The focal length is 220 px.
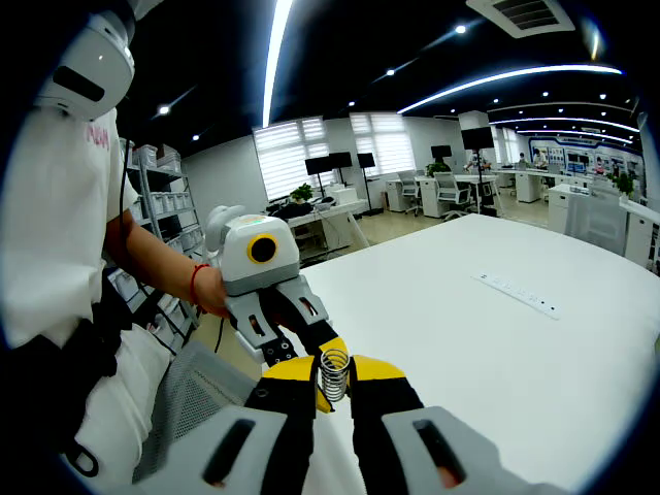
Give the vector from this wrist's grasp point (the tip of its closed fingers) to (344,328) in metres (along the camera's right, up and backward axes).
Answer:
(0.020, -0.102, -0.346)

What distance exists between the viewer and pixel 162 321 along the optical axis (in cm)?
138.4

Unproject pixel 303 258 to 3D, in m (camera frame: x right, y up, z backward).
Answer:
(-0.432, -0.037, -3.062)

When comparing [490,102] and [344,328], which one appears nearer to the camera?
[344,328]

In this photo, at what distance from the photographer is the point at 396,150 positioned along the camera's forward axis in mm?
4965

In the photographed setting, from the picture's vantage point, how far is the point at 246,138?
3.945m

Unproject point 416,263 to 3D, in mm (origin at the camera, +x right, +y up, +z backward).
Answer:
(274, -26, -691)

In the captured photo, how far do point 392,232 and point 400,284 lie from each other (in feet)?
9.953

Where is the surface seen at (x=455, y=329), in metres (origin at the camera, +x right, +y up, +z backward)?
(0.245, -0.149, -0.374)

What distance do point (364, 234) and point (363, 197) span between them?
165.6cm

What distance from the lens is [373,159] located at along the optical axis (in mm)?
4910

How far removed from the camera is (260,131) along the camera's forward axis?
401.9 centimetres

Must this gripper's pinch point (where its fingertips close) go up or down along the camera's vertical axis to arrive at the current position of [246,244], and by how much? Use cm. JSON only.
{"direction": "up", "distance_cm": 7.1}

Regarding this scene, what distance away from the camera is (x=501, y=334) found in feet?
1.018

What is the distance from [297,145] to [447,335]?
4842mm

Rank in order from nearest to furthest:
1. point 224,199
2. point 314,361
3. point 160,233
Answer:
point 314,361 → point 160,233 → point 224,199

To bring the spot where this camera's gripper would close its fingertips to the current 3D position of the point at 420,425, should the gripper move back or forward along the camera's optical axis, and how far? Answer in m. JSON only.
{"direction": "back", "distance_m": 0.077}

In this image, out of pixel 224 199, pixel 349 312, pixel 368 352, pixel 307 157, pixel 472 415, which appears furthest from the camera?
pixel 307 157

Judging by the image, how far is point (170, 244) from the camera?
1916 millimetres

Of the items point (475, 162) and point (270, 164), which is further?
point (270, 164)

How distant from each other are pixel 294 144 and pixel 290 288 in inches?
191.18

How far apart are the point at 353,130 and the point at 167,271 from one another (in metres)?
5.314

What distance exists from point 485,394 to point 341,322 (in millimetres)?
351

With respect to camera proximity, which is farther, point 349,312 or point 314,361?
point 349,312

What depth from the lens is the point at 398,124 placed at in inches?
189.12

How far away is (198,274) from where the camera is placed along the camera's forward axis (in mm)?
239

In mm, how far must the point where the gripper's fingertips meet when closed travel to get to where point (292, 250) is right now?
111
